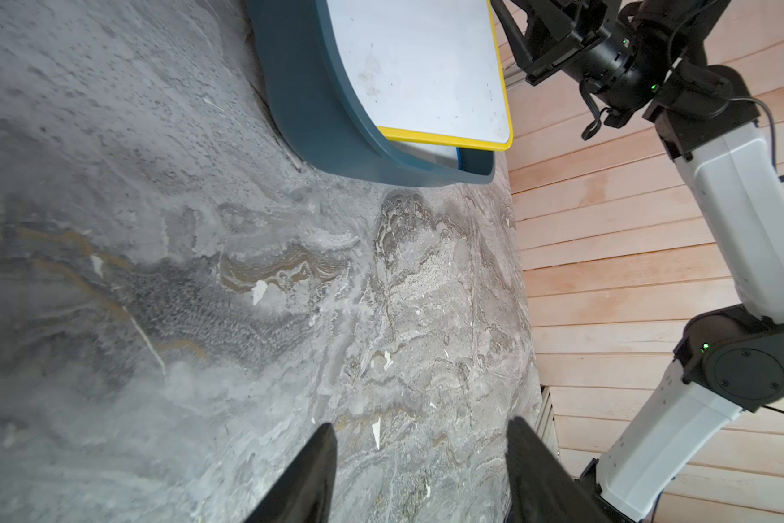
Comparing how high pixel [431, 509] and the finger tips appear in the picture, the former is lower.
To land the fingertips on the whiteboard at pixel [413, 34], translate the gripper 0.2 in left, 4.9 in up and 7.2 in forward.
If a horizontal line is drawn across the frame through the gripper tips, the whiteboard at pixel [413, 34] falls above it.
